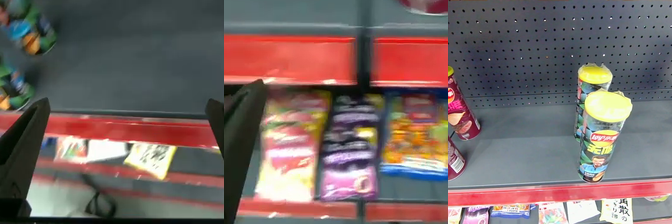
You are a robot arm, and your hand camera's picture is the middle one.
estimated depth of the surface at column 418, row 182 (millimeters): 537
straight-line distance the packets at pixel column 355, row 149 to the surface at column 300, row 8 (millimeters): 388
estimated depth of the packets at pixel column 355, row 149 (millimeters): 579
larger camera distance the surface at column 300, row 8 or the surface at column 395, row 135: surface at column 395, row 135
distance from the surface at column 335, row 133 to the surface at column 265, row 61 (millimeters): 395
